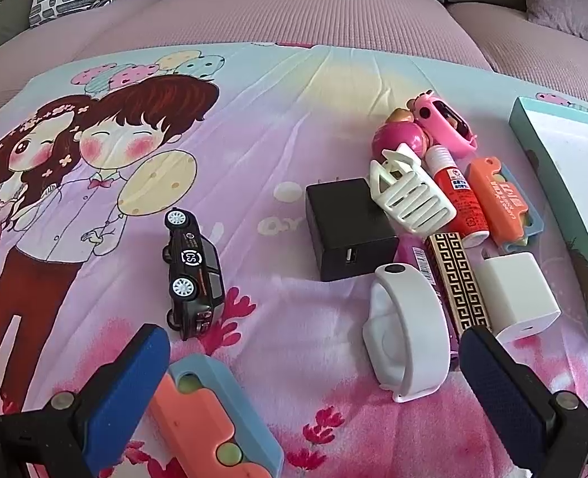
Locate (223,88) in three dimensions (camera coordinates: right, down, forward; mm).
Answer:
(-70, -146, 307)

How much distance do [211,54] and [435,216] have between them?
330mm

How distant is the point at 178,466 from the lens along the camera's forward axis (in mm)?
127

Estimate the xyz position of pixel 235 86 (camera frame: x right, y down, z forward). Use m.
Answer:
(-0.059, -0.148, 0.309)

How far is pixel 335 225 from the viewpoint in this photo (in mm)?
178

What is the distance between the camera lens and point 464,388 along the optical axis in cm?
14.4

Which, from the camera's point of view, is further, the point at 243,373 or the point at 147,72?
the point at 147,72

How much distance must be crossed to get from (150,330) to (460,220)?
6.99 inches

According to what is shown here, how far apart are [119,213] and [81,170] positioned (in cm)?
8.0

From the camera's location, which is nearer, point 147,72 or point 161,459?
point 161,459

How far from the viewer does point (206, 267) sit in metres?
0.167

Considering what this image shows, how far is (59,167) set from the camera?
25.7 centimetres

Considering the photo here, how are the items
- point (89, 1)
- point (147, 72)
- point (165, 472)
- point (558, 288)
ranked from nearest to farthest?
point (165, 472) → point (558, 288) → point (147, 72) → point (89, 1)

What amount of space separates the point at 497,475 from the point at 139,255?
235 millimetres

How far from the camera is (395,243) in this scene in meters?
0.177

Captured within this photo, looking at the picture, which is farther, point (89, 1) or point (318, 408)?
point (89, 1)

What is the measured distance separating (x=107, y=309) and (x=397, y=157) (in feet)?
0.615

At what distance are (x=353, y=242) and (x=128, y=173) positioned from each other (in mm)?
187

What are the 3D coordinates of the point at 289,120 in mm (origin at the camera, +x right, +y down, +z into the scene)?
(-4, -97, 271)

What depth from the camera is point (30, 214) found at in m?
0.225

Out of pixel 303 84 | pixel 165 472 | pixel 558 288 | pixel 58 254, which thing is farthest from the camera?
pixel 303 84

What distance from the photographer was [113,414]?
7.0 centimetres

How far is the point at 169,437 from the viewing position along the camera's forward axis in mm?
123
